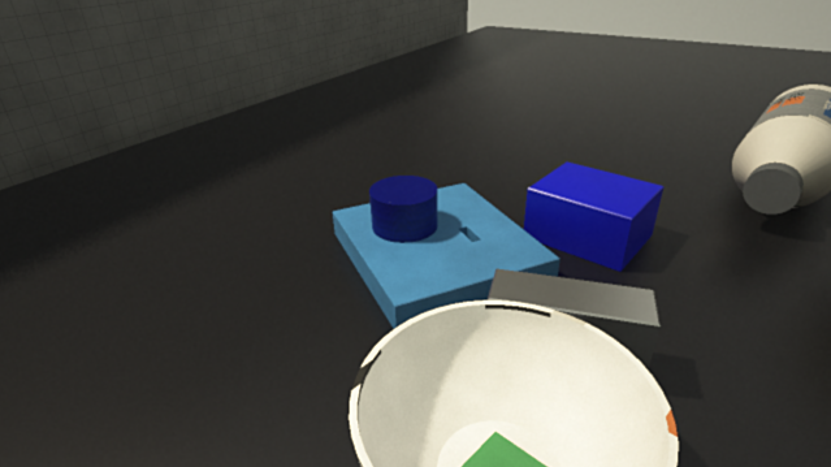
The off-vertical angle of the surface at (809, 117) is 84 deg.
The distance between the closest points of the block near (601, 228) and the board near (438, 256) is 0.5 in.
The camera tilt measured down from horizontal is 30 deg.
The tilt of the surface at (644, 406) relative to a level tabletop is 74 deg.
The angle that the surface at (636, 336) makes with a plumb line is 0 deg.
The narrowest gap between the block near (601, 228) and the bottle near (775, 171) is 2.2 in.
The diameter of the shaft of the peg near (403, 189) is 1.6 in.
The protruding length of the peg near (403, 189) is 1.0 in.
